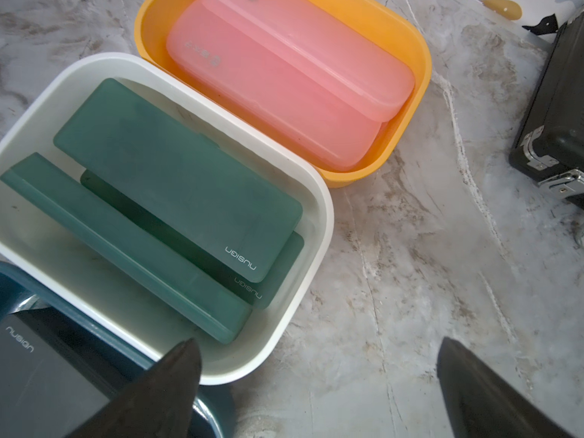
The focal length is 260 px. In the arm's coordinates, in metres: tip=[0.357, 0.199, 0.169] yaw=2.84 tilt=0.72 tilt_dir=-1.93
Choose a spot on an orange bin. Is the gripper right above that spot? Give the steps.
Orange bin: at (375, 21)
Going straight down, the gripper lands at: (312, 308)
Offset right in the image: about 0.054 m
Offset up in the image: about 0.247 m
Image right, in the arm's axes = (cos(yaw), sin(yaw)) = (cos(2.84), sin(2.84)) = (-0.955, 0.297)
Image up, in the arm's axes = (-sin(yaw), cos(yaw)) = (-0.297, -0.955)
Move = offset right * image right + offset up * image up = 0.054 * (-0.955, 0.297) + 0.247 * (-0.297, -0.955) = (-0.125, -0.220) m
New position = tip + move = (0.357, 0.199) + (-0.125, -0.220) = (0.232, -0.021) m
Distance to move = sqrt((-0.125)^2 + (-0.220)^2) = 0.253 m
Lined up (within 0.02 m)? 0.253 >= 0.02, so no
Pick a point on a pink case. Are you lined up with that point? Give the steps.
Pink case: at (296, 30)
Going straight down, the gripper lands at: (312, 308)
Offset right in the image: about -0.020 m
Offset up in the image: about 0.221 m
Image right, in the arm's axes = (cos(yaw), sin(yaw)) = (cos(2.84), sin(2.84)) = (-0.955, 0.297)
Image up, in the arm's axes = (-sin(yaw), cos(yaw)) = (-0.297, -0.955)
Move = offset right * image right + offset up * image up = -0.020 * (-0.955, 0.297) + 0.221 * (-0.297, -0.955) = (-0.047, -0.217) m
New position = tip + move = (0.357, 0.199) + (-0.047, -0.217) = (0.310, -0.018) m
Distance to move = sqrt((-0.047)^2 + (-0.217)^2) = 0.222 m
Lined up (within 0.02 m)? 0.222 >= 0.02, so no
